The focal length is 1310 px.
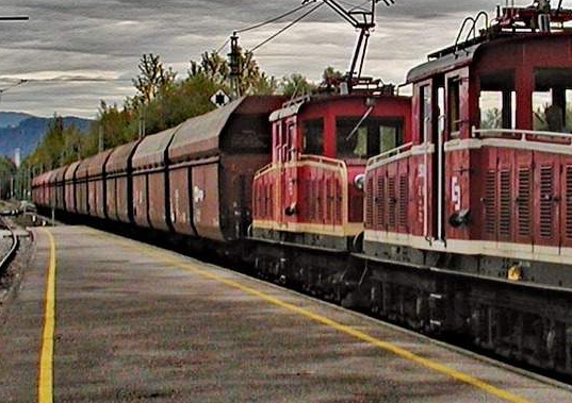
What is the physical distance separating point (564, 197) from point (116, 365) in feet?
14.8

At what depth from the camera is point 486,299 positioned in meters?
13.2

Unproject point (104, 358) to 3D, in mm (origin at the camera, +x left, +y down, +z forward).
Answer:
(1808, 1574, 13039)

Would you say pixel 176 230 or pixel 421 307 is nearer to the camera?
pixel 421 307

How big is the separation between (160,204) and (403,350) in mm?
22017

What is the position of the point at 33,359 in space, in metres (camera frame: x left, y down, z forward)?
(2.54, 1.60, 13.13)

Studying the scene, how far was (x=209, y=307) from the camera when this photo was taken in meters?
17.9

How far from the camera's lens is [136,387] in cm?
1120

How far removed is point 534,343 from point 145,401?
3992 millimetres

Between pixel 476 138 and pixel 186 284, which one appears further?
pixel 186 284

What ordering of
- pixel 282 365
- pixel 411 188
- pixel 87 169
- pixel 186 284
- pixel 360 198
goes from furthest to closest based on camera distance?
pixel 87 169, pixel 186 284, pixel 360 198, pixel 411 188, pixel 282 365

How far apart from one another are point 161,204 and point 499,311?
22.0 metres

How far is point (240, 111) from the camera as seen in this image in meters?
25.9

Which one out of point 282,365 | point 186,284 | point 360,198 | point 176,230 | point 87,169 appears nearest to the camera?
point 282,365

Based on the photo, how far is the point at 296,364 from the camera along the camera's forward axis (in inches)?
488

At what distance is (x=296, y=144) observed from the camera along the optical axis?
70.3 ft

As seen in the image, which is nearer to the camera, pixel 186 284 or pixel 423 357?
pixel 423 357

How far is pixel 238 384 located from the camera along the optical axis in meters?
11.2

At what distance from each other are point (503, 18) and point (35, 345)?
608cm

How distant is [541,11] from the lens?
1306 centimetres

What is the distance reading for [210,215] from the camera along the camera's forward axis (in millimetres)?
27056

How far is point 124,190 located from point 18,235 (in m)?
11.1

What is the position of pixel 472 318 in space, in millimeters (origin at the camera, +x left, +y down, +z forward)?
(-1969, 1240, 13943)
